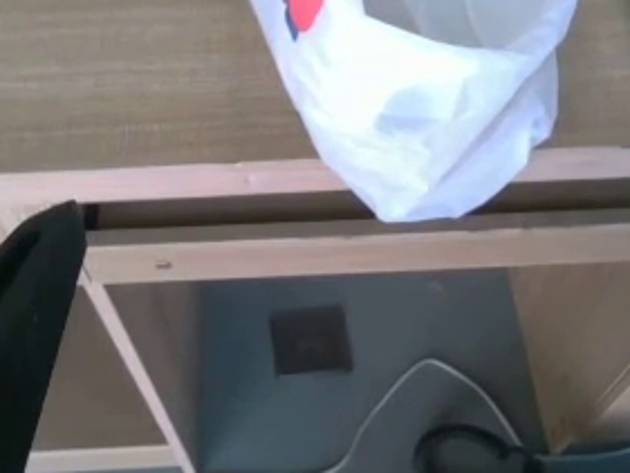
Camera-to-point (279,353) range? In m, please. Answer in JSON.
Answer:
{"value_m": 1.102}
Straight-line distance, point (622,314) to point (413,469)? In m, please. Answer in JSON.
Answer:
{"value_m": 0.380}
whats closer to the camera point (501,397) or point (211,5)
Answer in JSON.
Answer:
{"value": "point (211,5)"}
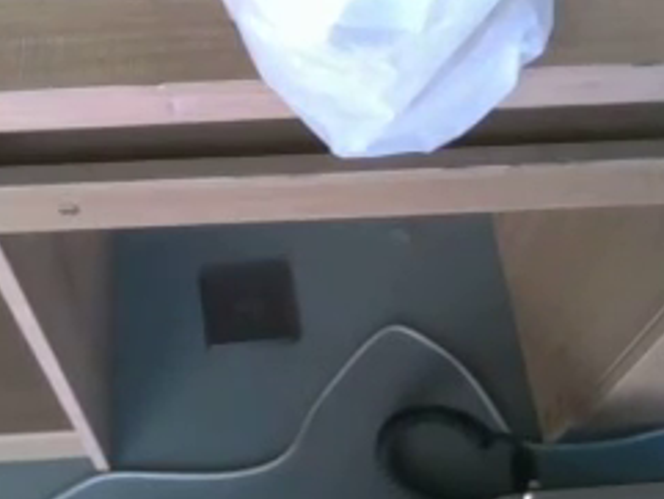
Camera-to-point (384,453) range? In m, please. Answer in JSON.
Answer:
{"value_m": 1.045}
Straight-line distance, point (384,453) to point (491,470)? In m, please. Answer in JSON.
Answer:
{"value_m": 0.119}
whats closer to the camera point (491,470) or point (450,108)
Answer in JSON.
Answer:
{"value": "point (450,108)"}
